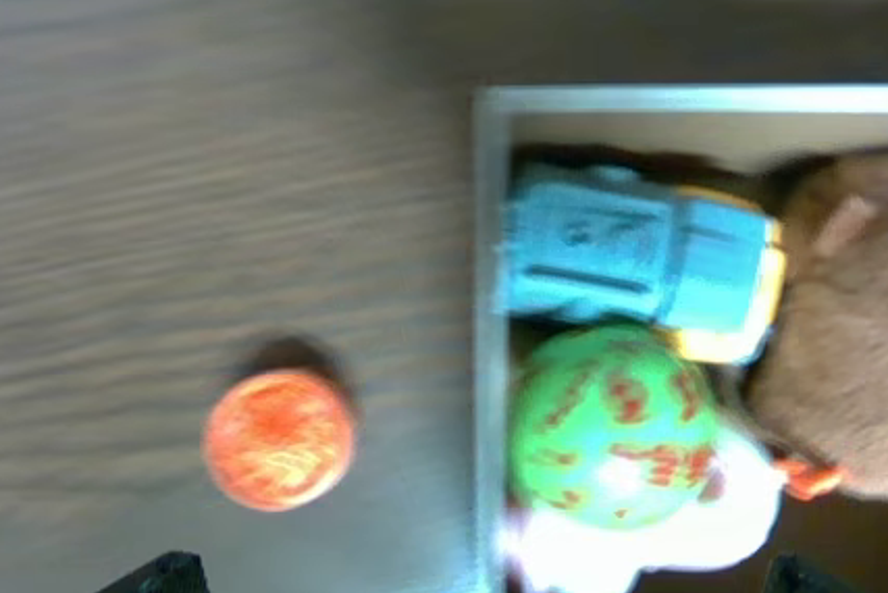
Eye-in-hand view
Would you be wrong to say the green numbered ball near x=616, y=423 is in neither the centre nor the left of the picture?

no

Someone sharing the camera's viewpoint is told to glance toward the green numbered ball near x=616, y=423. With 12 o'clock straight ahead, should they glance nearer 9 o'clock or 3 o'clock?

3 o'clock

